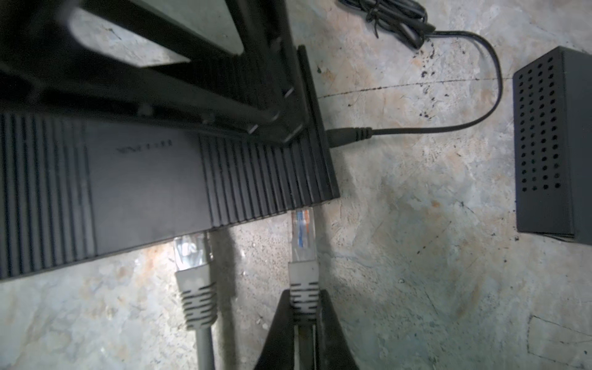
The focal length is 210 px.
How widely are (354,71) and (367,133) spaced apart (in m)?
0.044

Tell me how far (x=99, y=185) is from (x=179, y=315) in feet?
0.202

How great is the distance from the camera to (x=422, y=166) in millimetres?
122

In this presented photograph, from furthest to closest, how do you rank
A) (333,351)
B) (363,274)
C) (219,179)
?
(363,274), (219,179), (333,351)

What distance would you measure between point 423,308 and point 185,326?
118 millimetres

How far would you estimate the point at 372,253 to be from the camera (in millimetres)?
110

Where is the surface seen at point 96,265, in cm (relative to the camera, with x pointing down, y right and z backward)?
(3.5, -9.4, -9.4)

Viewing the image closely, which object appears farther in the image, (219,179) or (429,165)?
(429,165)

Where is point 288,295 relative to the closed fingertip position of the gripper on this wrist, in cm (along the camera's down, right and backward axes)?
(-0.6, -0.6, 0.8)

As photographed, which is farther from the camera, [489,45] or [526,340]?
[489,45]

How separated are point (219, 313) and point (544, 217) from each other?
17.4 centimetres

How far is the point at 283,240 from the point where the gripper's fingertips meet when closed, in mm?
27

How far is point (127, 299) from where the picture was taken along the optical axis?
9.3 centimetres

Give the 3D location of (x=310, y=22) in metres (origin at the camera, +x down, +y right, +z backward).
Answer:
(-0.090, 0.003, -0.126)

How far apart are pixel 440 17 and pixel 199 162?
0.574ft

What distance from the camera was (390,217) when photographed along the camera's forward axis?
4.53 inches

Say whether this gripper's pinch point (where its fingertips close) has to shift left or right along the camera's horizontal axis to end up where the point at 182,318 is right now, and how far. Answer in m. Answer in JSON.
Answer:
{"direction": "left", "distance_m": 0.055}

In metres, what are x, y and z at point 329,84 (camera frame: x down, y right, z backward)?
(-0.053, 0.014, -0.122)

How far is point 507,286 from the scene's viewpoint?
118 mm

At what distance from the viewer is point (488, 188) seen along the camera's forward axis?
0.413 ft

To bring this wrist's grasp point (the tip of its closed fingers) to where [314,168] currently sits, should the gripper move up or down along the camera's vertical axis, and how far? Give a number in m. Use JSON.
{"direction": "up", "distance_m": 0.055}

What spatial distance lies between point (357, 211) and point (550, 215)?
10.1 cm

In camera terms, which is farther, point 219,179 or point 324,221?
point 324,221

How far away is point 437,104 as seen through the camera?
0.426 feet

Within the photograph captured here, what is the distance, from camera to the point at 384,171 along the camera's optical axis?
118 millimetres

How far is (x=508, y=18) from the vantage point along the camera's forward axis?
0.488 feet

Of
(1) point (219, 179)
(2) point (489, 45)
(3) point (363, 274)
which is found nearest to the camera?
(1) point (219, 179)
